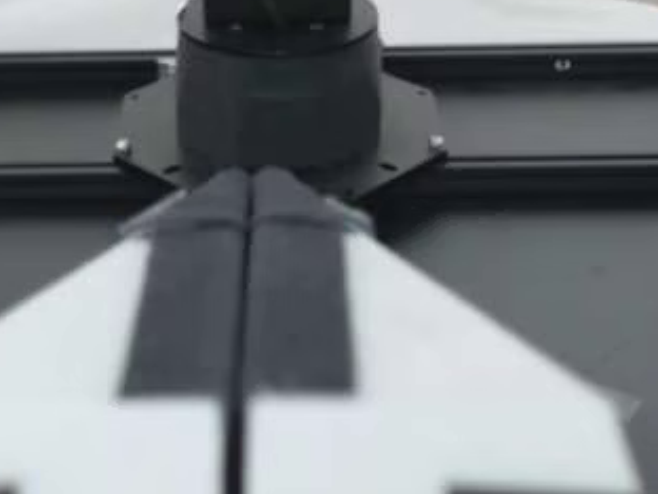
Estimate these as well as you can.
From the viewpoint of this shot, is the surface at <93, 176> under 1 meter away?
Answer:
yes
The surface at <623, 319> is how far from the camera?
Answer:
70.2 centimeters
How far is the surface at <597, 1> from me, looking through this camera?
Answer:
104.4 centimeters
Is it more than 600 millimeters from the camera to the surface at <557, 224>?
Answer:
yes
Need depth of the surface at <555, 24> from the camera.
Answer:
102.1 centimeters
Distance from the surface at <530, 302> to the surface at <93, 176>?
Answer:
26.8 centimeters
